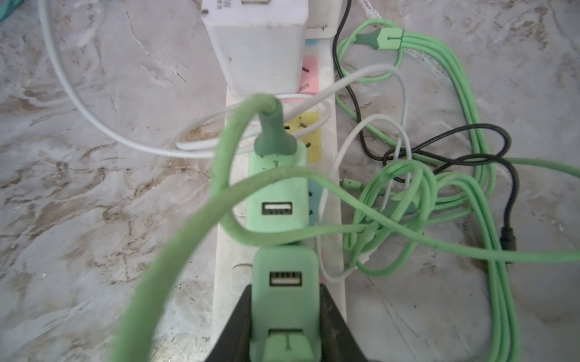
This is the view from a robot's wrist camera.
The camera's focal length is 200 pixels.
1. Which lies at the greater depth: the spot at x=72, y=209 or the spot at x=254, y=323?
The spot at x=72, y=209
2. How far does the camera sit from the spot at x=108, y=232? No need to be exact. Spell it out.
Six inches
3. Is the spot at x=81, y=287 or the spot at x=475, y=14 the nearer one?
The spot at x=81, y=287
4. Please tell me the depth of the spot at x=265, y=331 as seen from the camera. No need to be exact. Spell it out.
Three inches
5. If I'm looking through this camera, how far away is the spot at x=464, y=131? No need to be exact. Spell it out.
Six inches
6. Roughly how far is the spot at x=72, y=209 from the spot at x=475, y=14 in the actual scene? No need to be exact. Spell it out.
Fifteen inches
